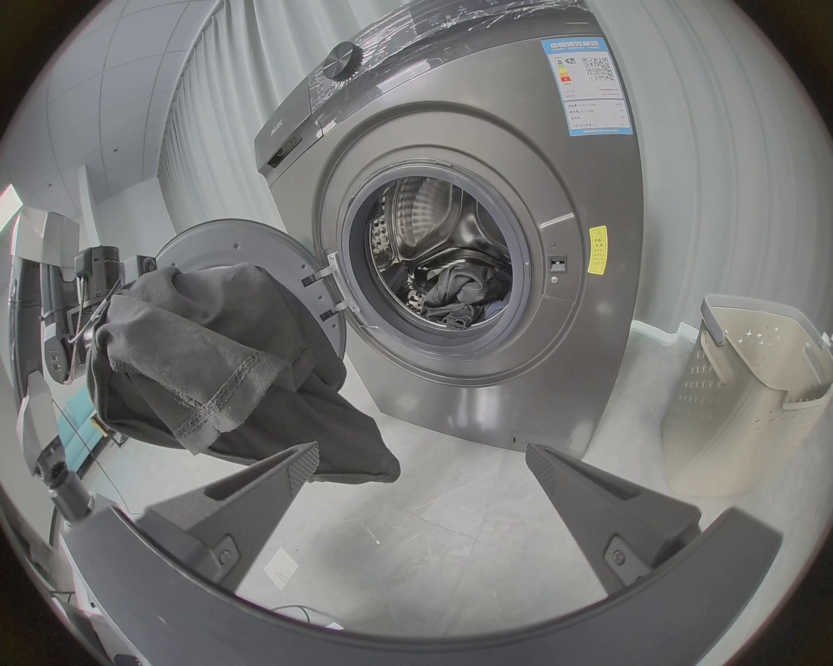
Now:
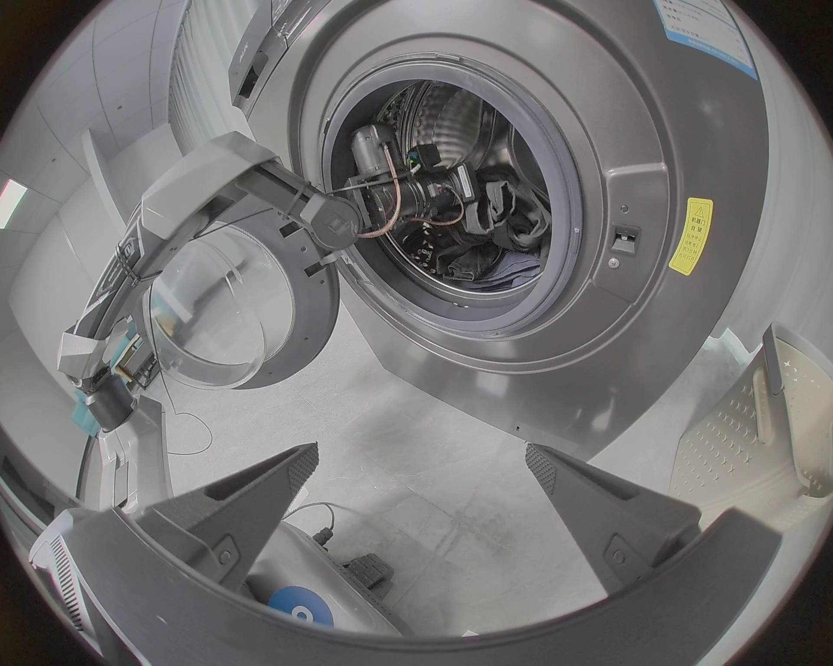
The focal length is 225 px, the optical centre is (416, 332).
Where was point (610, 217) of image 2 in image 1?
[546, 252]
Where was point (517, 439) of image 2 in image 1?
[515, 453]
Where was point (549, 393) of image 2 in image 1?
[533, 394]
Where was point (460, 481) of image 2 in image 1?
[470, 501]
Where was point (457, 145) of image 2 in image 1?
[430, 220]
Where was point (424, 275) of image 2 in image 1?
[418, 318]
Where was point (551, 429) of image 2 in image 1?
[543, 431]
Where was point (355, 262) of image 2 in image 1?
[361, 310]
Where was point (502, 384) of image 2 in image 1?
[494, 397]
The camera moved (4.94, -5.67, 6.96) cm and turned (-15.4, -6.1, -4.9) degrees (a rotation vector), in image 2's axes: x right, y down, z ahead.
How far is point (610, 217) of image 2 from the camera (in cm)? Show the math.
Match in image 1: (546, 252)
Lens distortion: too large to triangulate
Depth by eye ≈ 11.7 cm
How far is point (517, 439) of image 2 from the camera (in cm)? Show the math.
Match in image 1: (515, 453)
Lens distortion: too large to triangulate
Depth by eye ≈ 46.2 cm
